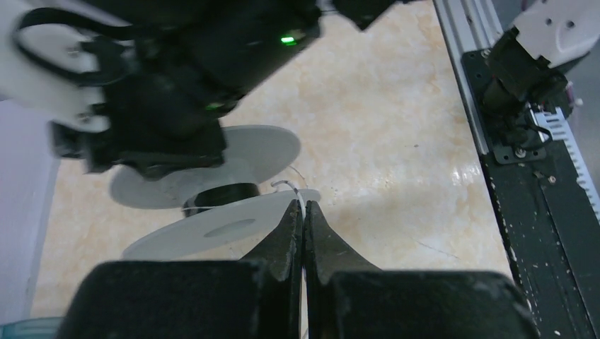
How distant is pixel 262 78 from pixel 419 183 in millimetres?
361

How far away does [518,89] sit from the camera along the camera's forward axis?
0.363 meters

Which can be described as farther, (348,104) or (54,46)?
(348,104)

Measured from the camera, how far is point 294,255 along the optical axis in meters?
0.087

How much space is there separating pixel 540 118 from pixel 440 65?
6.74 inches

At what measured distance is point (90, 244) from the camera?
0.489 meters

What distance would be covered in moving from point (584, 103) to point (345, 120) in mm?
358

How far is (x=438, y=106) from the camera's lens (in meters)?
0.489

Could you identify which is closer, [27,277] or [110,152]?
[110,152]

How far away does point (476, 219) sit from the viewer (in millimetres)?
427

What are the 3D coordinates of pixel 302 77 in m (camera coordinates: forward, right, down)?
(0.538, -0.004, -0.163)

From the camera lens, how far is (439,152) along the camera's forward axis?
1.524 feet

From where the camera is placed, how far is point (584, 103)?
45.6 cm

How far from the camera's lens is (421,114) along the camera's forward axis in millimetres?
488

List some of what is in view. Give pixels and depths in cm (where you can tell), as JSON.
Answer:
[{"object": "spool", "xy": [262, 145], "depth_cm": 30.1}, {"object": "whitish cable", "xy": [301, 199]}]

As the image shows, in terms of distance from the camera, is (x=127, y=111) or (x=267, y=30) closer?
(x=267, y=30)

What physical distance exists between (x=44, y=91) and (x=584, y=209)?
57.0 centimetres

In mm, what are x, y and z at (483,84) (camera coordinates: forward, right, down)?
(480, 283, -135)
